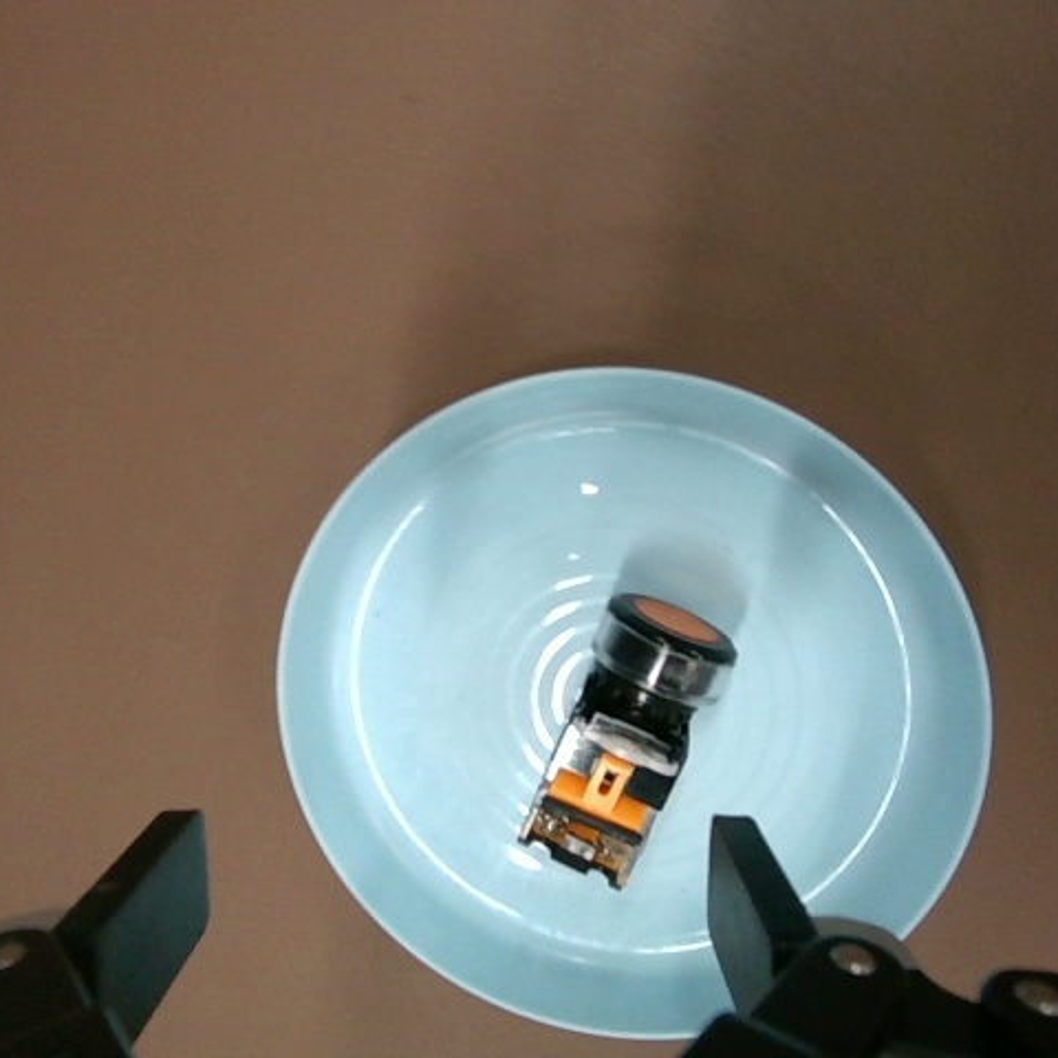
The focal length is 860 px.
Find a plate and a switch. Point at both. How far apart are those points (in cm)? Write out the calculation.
Plate: pixel (380, 662), depth ~ 24.8 cm
Switch: pixel (649, 704), depth ~ 20.8 cm
Difference across the image ~ 7.2 cm
Depth difference = 24.8 - 20.8 = 4.0 cm
Straight-line distance = sqrt(difference across the image**2 + depth difference**2) = sqrt(7.2**2 + 4.0**2) = 8.2 cm
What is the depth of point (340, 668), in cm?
24.8
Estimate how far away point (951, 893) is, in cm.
23.2
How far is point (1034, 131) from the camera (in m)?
0.20
